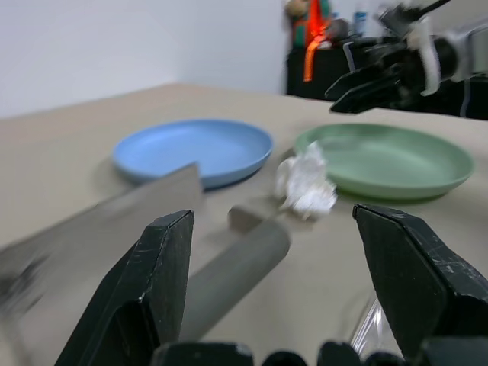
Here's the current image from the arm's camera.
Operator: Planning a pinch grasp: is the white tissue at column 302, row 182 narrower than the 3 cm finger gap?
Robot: no
